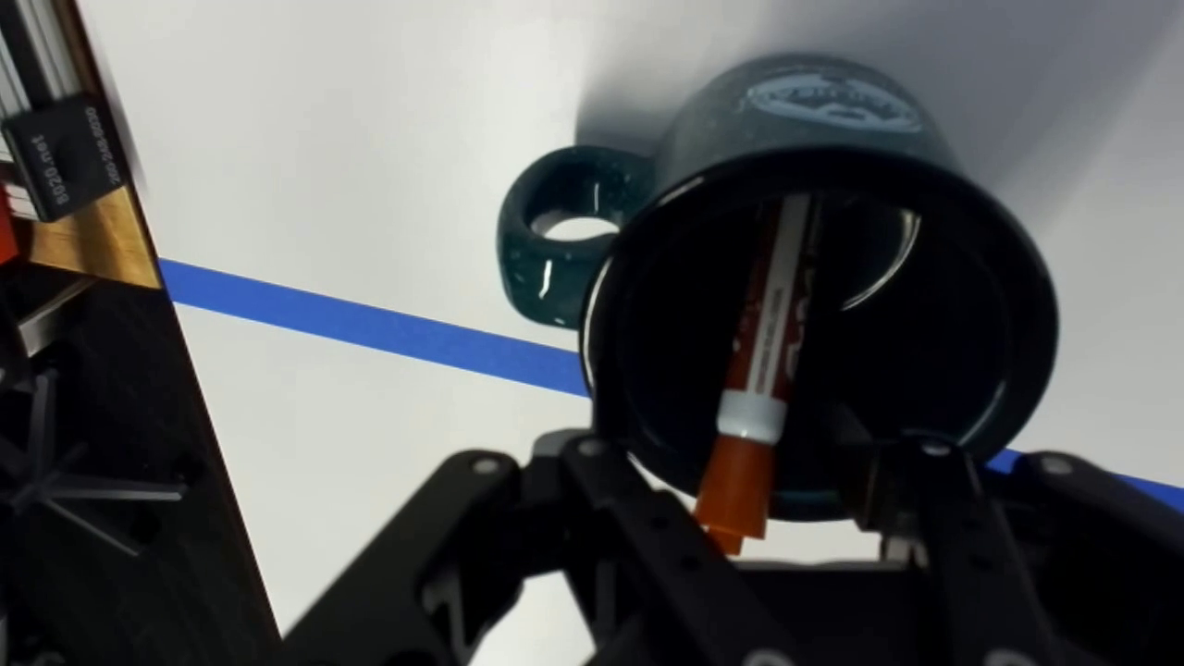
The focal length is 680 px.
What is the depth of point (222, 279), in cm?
29.7
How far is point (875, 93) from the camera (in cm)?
16.5
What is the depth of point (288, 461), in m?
0.364
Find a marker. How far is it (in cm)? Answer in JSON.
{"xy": [765, 343], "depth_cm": 17.2}
